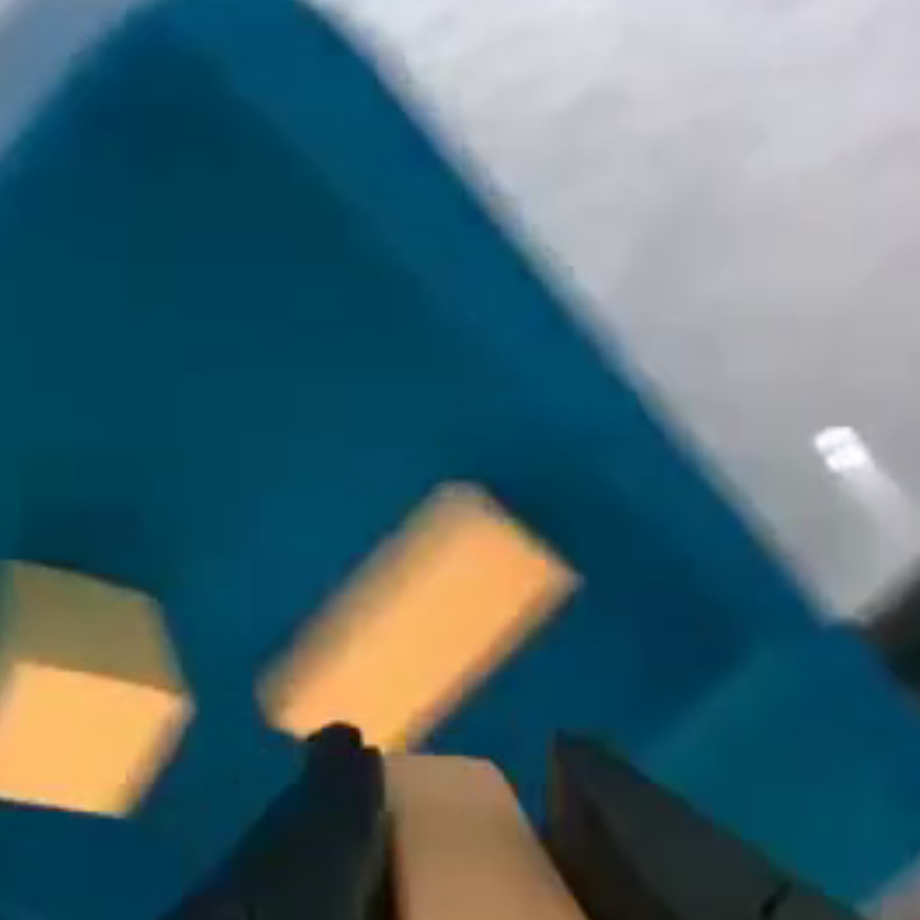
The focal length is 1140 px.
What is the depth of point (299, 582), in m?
0.242
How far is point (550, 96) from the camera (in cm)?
19.6
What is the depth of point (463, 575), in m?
0.233
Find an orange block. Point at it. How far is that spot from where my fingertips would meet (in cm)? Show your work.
Where the fingertips would meet: pixel (465, 783), depth ~ 11.0 cm
Orange block: pixel (463, 585), depth ~ 23.5 cm
Forward = object depth - fingertip depth = 23.5 - 11.0 = 12.5 cm
Right of the fingertips ~ 1.1 cm
Down from the fingertips ~ -1.9 cm
Total distance = sqrt(forward**2 + right**2 + down**2) = sqrt(12.5**2 + 1.1**2 + (-1.9)**2) = 12.7 cm
